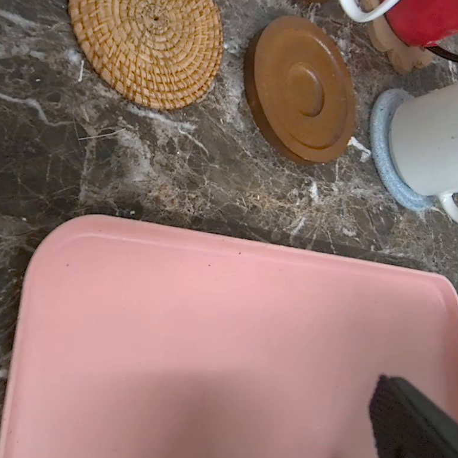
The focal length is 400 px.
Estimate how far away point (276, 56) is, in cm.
29.7
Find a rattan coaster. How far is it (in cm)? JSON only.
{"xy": [141, 5], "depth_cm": 24.8}
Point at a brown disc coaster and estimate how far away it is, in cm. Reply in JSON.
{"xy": [296, 75], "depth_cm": 30.9}
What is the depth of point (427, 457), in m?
0.07
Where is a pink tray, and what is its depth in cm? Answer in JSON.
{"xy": [200, 358], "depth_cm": 23.3}
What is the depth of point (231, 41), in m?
0.29
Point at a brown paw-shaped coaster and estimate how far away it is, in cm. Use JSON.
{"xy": [407, 58], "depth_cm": 40.2}
